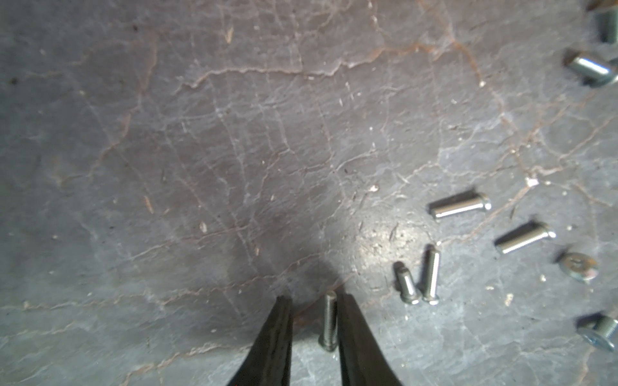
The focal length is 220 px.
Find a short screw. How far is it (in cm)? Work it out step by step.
Location: (327, 339)
Edges: (327, 291), (327, 351)
Span in pixels = 351 - 291 = 60 px
Actual span ≈ 2.8 cm
Depth = focal length · actual span / span in pixels = 220 · 2.8 / 60 = 10.3 cm
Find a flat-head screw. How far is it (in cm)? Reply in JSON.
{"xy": [477, 203], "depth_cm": 8.9}
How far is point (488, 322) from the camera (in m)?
0.106
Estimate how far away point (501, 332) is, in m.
0.108
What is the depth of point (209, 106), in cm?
7.8
